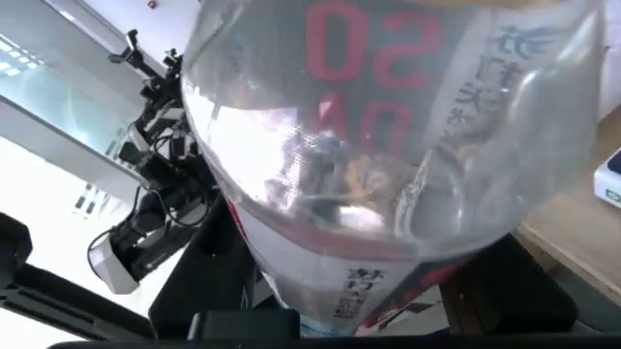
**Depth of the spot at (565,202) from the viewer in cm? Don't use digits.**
forty-seven centimetres

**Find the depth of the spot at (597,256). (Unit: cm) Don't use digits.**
forty-one centimetres

